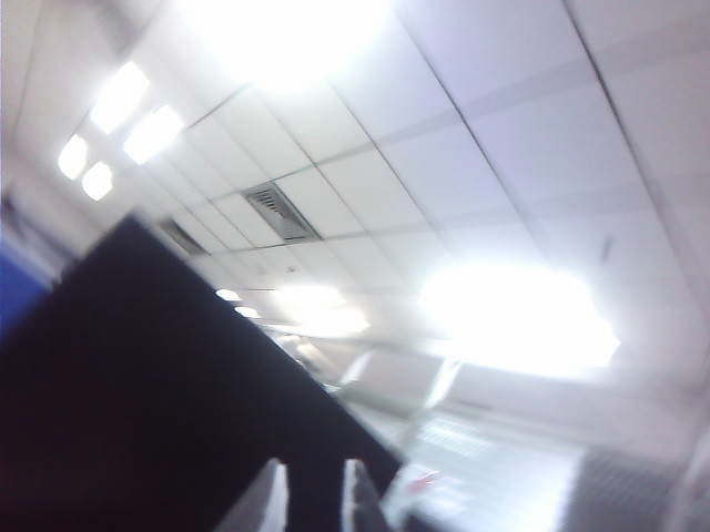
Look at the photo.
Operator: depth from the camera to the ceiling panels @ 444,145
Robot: Relative to the camera, the ceiling panels @ 444,145 sit at a depth of 211 cm.
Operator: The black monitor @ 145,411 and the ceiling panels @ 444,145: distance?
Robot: A string stretched from the black monitor @ 145,411 to the ceiling panels @ 444,145 would measure 174 cm.
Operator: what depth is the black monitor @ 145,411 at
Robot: The range from the camera to the black monitor @ 145,411 is 64 cm.
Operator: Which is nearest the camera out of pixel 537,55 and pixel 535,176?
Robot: Between pixel 537,55 and pixel 535,176, the one that comes first in depth is pixel 537,55.
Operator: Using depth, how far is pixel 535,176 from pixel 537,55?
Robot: The distance of pixel 535,176 from pixel 537,55 is about 49 cm.
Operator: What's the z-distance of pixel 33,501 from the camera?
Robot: The range from the camera to pixel 33,501 is 58 cm.
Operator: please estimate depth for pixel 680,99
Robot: The estimated depth of pixel 680,99 from the camera is 148 cm.
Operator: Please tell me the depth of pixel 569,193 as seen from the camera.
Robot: Seen from the camera, pixel 569,193 lies at a depth of 194 cm.
